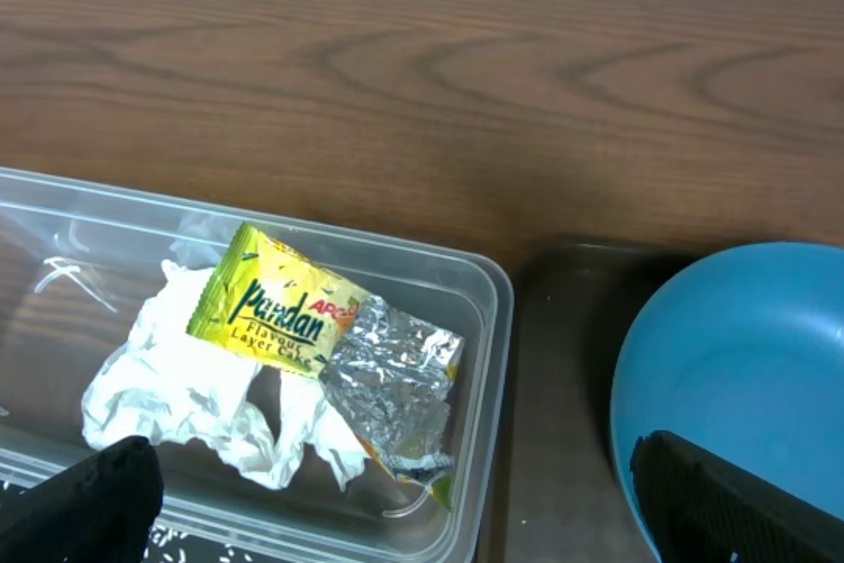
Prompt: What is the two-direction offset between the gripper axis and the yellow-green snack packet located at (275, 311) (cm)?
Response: 5.5 to the left, 4.7 down

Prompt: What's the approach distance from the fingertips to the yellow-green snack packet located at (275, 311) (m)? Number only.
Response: 0.140

